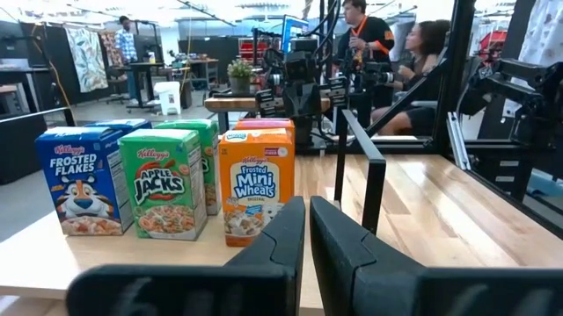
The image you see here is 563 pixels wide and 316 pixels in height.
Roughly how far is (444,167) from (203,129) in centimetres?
55.7

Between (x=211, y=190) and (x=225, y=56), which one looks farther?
(x=225, y=56)

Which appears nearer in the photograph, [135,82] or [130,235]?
[130,235]

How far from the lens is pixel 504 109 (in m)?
2.41

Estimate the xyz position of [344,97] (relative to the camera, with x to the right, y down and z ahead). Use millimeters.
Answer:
(123, -125, 573)

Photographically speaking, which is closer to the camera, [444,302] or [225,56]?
[444,302]

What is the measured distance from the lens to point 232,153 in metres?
0.29

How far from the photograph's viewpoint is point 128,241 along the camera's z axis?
333 mm

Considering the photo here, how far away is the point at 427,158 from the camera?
70.7 centimetres

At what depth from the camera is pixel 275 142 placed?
283 millimetres

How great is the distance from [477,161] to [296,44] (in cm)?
52.8

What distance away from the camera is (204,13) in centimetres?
390.9

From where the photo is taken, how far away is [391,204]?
0.49 meters

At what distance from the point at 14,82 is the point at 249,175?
159.88 inches

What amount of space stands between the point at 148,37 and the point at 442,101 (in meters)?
4.38

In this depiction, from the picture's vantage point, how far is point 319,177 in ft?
1.98

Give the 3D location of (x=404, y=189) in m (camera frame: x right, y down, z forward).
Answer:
(0.233, 0.056, 0.548)

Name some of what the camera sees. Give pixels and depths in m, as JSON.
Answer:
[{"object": "table", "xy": [431, 189], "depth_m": 0.547}]
